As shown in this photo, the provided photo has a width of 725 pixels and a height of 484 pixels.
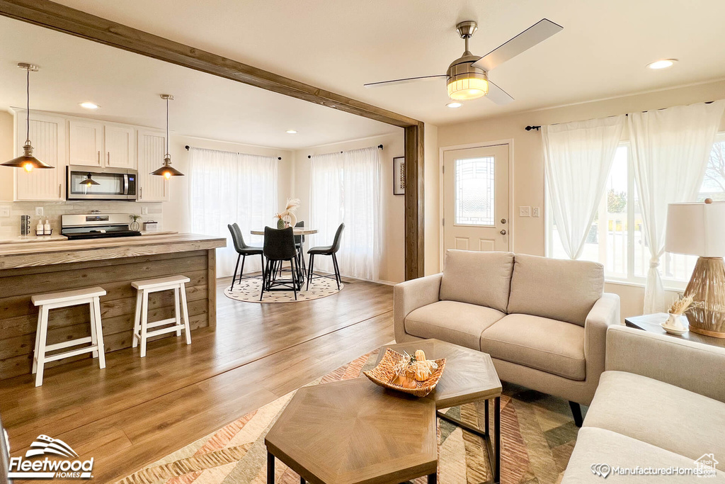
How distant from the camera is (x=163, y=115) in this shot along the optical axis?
15.5 ft

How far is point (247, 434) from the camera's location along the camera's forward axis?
201 centimetres

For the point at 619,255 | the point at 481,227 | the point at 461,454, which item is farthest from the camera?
the point at 481,227

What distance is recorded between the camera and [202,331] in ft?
12.2

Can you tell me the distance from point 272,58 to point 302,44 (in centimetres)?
37

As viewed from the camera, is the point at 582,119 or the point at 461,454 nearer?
the point at 461,454

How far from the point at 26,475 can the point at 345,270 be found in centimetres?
517

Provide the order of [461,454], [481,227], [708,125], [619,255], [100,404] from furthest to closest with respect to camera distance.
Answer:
1. [481,227]
2. [619,255]
3. [708,125]
4. [100,404]
5. [461,454]

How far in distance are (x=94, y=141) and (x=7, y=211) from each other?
1.31 m

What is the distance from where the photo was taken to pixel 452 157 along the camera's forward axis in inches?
200

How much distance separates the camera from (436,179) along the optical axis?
205 inches

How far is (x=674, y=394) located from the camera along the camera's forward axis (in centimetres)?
150

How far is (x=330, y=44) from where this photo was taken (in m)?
2.60

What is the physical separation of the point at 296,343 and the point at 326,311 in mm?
1084

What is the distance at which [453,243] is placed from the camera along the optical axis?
16.9ft

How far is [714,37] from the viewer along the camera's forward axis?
250 centimetres

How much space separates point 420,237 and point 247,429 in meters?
3.34

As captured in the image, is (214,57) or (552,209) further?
(552,209)

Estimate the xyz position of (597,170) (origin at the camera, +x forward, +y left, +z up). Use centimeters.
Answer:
(392, -255, 78)

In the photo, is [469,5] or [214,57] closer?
[469,5]

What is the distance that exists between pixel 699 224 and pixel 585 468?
152 cm

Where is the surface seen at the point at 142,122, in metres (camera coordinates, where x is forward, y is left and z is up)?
(5.10, 3.10, 1.68)

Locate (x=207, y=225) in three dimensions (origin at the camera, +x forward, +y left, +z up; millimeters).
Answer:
(6297, 2709, 284)
